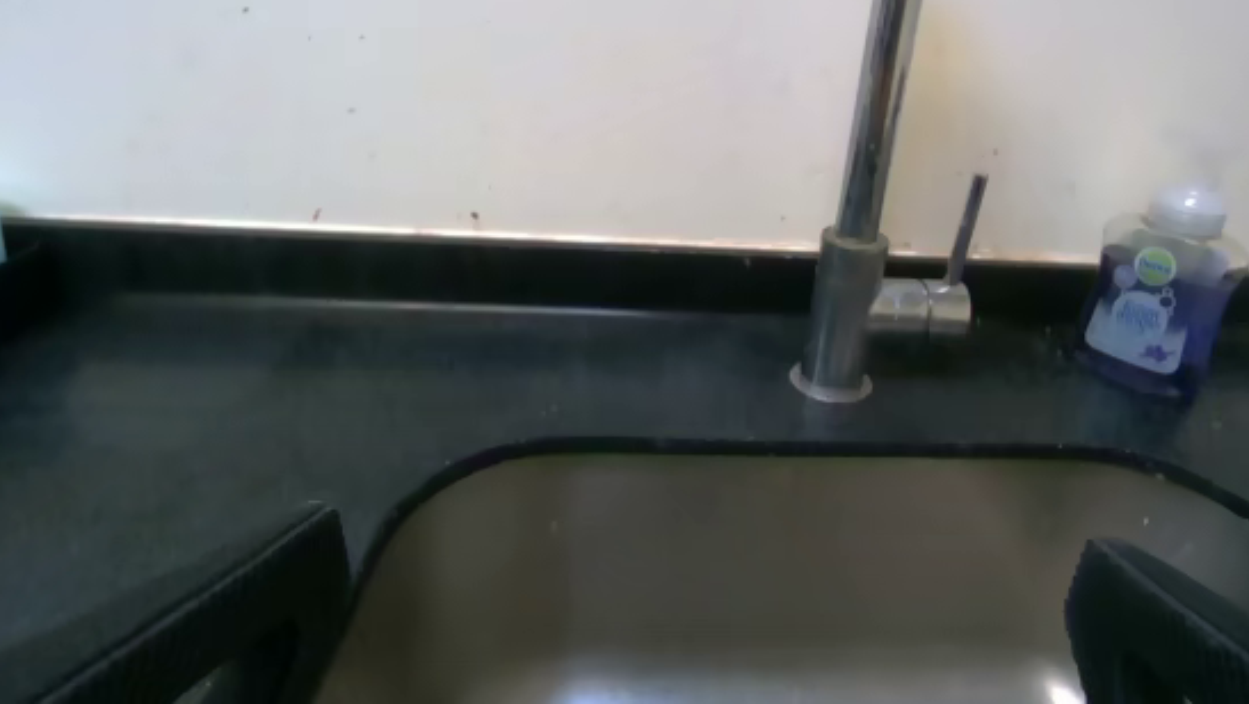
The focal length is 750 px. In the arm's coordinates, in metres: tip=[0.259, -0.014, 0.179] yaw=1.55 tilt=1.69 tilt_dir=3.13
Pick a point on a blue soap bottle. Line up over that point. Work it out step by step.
Blue soap bottle: pixel (1174, 266)
Spot straight below the gripper: below the image
Offset right in the image ≈ 0.227 m
Offset up in the image ≈ 0.298 m
Image right, in the arm's axes = (cos(yaw), sin(yaw)) = (cos(1.55), sin(1.55)) = (0.021, 1.000)
Image up, in the arm's axes = (-sin(yaw), cos(yaw)) = (-1.000, 0.021)
Move = offset right × image right + offset up × image up = 0.227 × (0.021, 1.000) + 0.298 × (-1.000, 0.021) = (-0.293, 0.233) m
Target = tip + move = (0.259, -0.014) + (-0.293, 0.233) = (-0.034, 0.219) m
Length of the move = √((-0.293)² + 0.233²) = 0.374 m
Already lined up (within 0.02 m)? 0.374 ≥ 0.02, so no
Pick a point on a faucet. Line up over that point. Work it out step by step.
Faucet: pixel (864, 305)
Spot straight below the gripper: below the image
Offset right in the image ≈ 0.061 m
Offset up in the image ≈ 0.259 m
Image right, in the arm's axes = (cos(yaw), sin(yaw)) = (cos(1.55), sin(1.55)) = (0.021, 1.000)
Image up, in the arm's axes = (-sin(yaw), cos(yaw)) = (-1.000, 0.021)
Move = offset right × image right + offset up × image up = 0.061 × (0.021, 1.000) + 0.259 × (-1.000, 0.021) = (-0.258, 0.066) m
Target = tip + move = (0.259, -0.014) + (-0.258, 0.066) = (0.001, 0.052) m
Length of the move = √((-0.258)² + 0.066²) = 0.266 m
Already lined up (within 0.02 m)? 0.266 ≥ 0.02, so no
